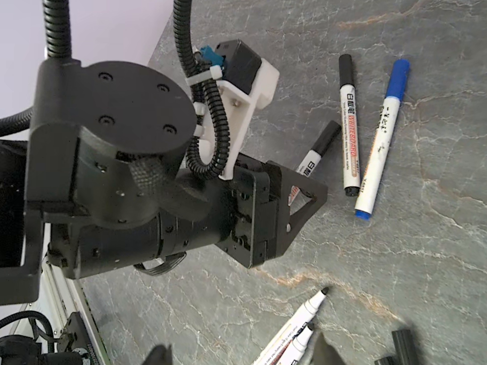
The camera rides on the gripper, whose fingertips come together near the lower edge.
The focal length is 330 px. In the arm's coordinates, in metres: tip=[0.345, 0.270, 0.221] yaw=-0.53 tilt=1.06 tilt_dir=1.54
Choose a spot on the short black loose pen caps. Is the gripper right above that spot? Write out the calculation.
Short black loose pen caps: at (408, 358)
Going straight down, the gripper lands at: (427, 340)
Error right in the picture ≈ -0.012 m
Error up in the picture ≈ -0.011 m
Picture right, in the arm's axes = (cos(yaw), sin(yaw)) = (cos(-0.53), sin(-0.53)) = (0.863, -0.506)
Picture up, in the arm's axes = (-sin(yaw), cos(yaw)) = (0.506, 0.863)
Move = error right × picture right + error up × picture up = -0.012 × (0.863, -0.506) + (-0.011) × (0.506, 0.863) = (-0.016, -0.003) m
Goal = tip + move = (0.345, 0.270) + (-0.016, -0.003) = (0.329, 0.267) m
Length of the move = √((-0.016)² + (-0.003)²) = 0.016 m
Lined up (within 0.02 m)? 0.016 < 0.02, so yes
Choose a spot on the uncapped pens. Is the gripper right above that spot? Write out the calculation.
Uncapped pens: at (284, 339)
Going straight down, the gripper lands at: (427, 340)
Error right in the picture ≈ -0.114 m
Error up in the picture ≈ -0.001 m
Picture right, in the arm's axes = (cos(yaw), sin(yaw)) = (cos(-0.53), sin(-0.53)) = (0.863, -0.506)
Picture up, in the arm's axes = (-sin(yaw), cos(yaw)) = (0.506, 0.863)
Move = error right × picture right + error up × picture up = -0.114 × (0.863, -0.506) + (-0.001) × (0.506, 0.863) = (-0.099, 0.057) m
Goal = tip + move = (0.345, 0.270) + (-0.099, 0.057) = (0.246, 0.327) m
Length of the move = √((-0.099)² + 0.057²) = 0.114 m
Lined up (within 0.02 m)? 0.114 ≥ 0.02, so no
